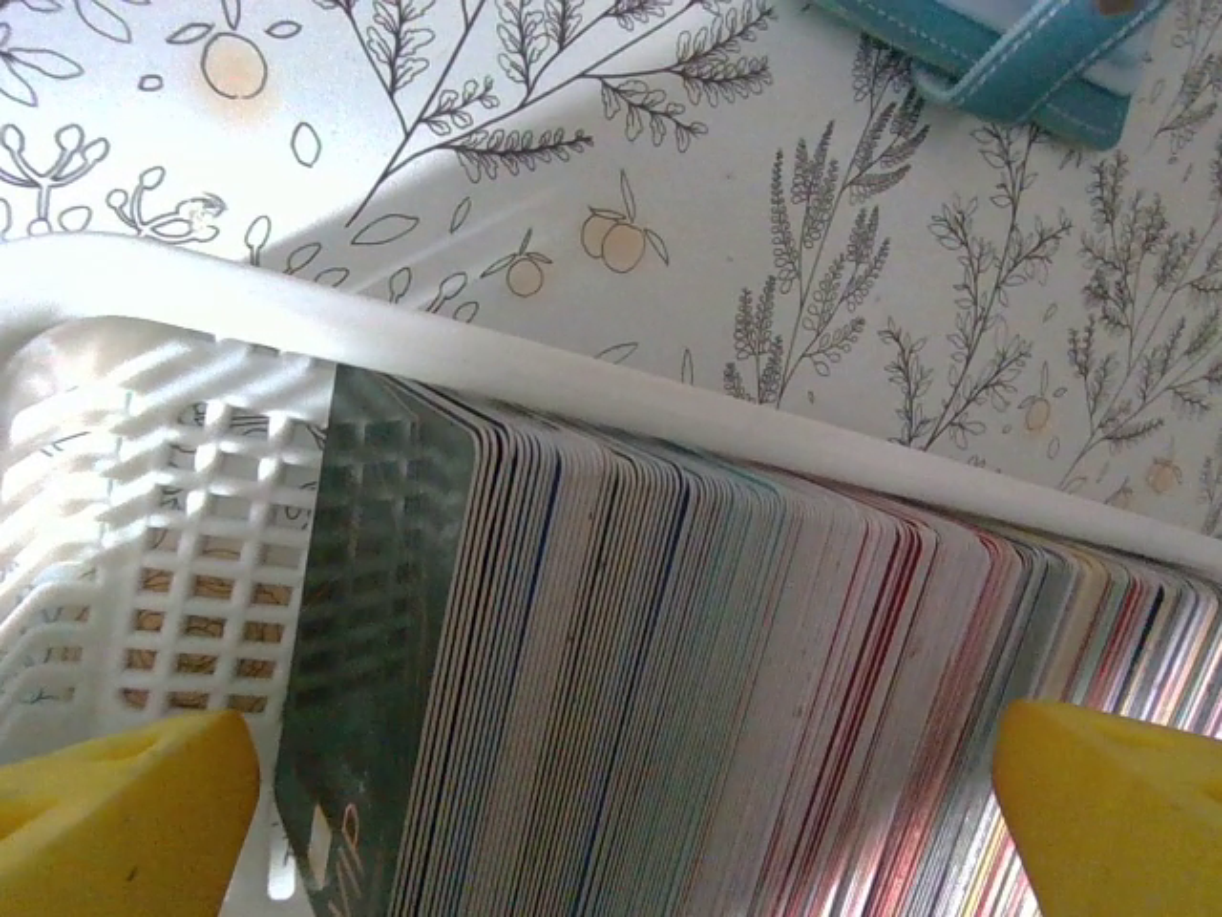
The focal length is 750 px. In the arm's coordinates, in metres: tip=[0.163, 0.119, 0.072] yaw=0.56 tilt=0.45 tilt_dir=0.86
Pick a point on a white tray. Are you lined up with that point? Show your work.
White tray: pixel (153, 499)
Where the gripper would land: (605, 714)
Gap right in the picture ≈ -0.055 m
Gap up in the picture ≈ 0.020 m
Picture right, in the arm's axes = (cos(yaw), sin(yaw)) = (cos(0.56), sin(0.56)) = (0.847, 0.531)
Picture up, in the arm's axes = (-sin(yaw), cos(yaw)) = (-0.531, 0.847)
Move = gap right * picture right + gap up * picture up = -0.055 * (0.847, 0.531) + 0.020 * (-0.531, 0.847) = (-0.057, -0.012) m
Goal = tip + move = (0.163, 0.119) + (-0.057, -0.012) = (0.106, 0.107) m
Distance to move = sqrt((-0.057)^2 + (-0.012)^2) = 0.058 m
Lined up (within 0.02 m)? 0.058 >= 0.02, so no
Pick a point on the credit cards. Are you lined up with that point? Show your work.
Credit cards: pixel (762, 650)
Where the gripper would land: (605, 714)
Gap right in the picture ≈ 0.025 m
Gap up in the picture ≈ 0.003 m
Picture right, in the arm's axes = (cos(yaw), sin(yaw)) = (cos(0.56), sin(0.56)) = (0.847, 0.531)
Picture up, in the arm's axes = (-sin(yaw), cos(yaw)) = (-0.531, 0.847)
Move = gap right * picture right + gap up * picture up = 0.025 * (0.847, 0.531) + 0.003 * (-0.531, 0.847) = (0.020, 0.016) m
Goal = tip + move = (0.163, 0.119) + (0.020, 0.016) = (0.183, 0.135) m
Distance to move = sqrt(0.020^2 + 0.016^2) = 0.026 m
Lined up (within 0.02 m)? 0.026 >= 0.02, so no
